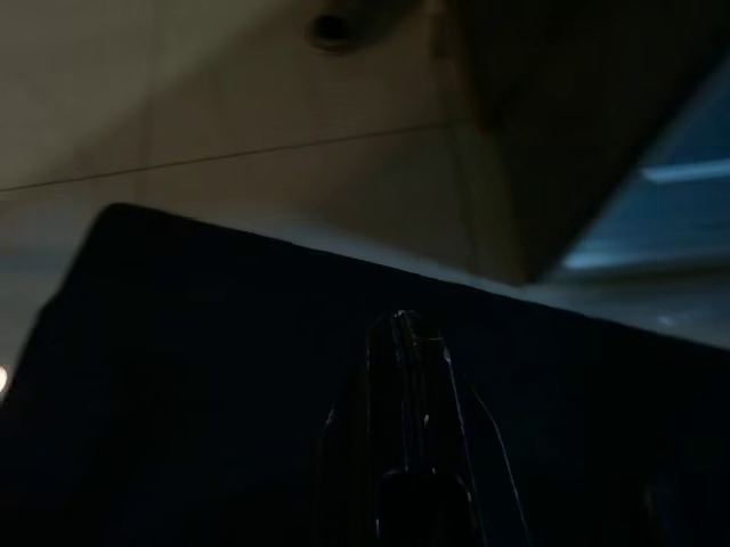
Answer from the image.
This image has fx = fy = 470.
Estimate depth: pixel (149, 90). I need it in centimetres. It's 92.9 centimetres away.
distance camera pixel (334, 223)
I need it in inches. The camera is 31.7 inches from pixel (334, 223).
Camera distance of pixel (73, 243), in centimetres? Pixel (73, 243) sits about 84.2 centimetres away.
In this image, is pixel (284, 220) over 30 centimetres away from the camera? Yes.
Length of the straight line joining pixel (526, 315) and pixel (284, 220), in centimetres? About 43.4 centimetres apart.
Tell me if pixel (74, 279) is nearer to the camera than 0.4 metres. No.
